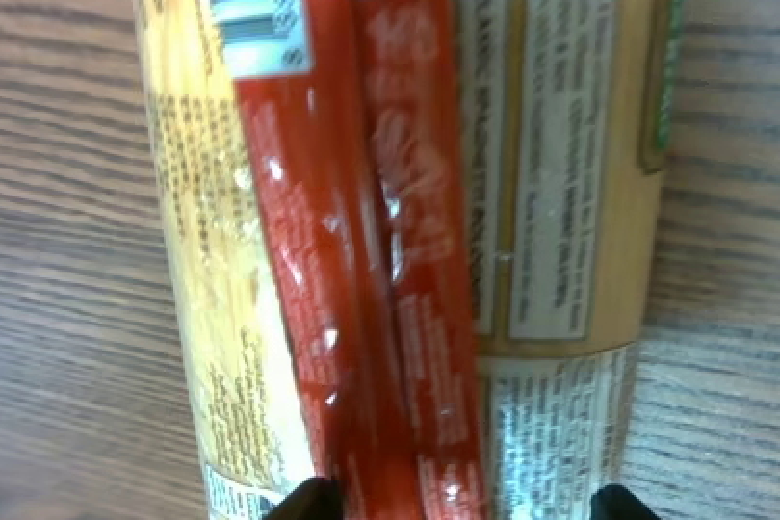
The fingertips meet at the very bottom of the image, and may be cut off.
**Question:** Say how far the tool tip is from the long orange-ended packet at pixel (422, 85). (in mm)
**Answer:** About 62 millimetres from the long orange-ended packet at pixel (422, 85).

